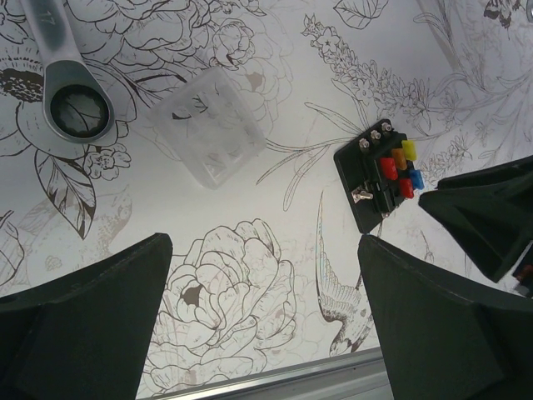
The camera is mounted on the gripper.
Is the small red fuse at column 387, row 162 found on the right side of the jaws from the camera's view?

Yes.

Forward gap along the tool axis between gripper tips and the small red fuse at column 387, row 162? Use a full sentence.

The forward offset of the small red fuse at column 387, row 162 from the gripper's fingertips along the gripper's axis is 11.9 cm.

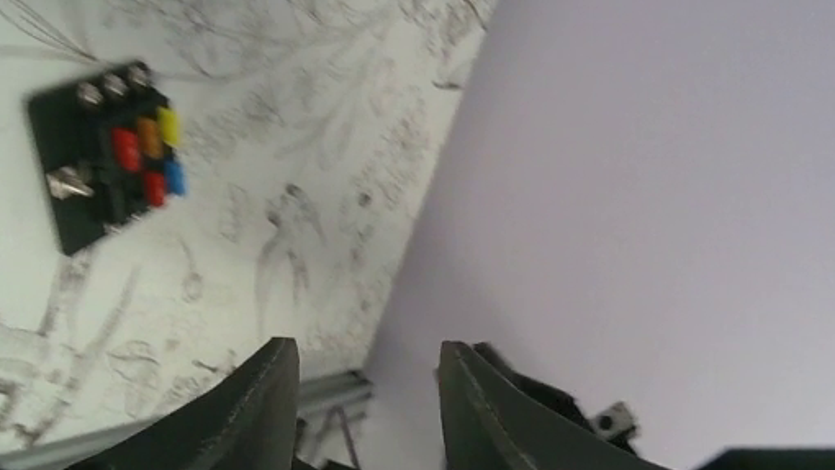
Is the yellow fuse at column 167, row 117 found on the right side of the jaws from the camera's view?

No.

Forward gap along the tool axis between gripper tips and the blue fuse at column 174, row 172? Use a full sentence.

The forward offset of the blue fuse at column 174, row 172 from the gripper's fingertips along the gripper's axis is 18.0 cm.

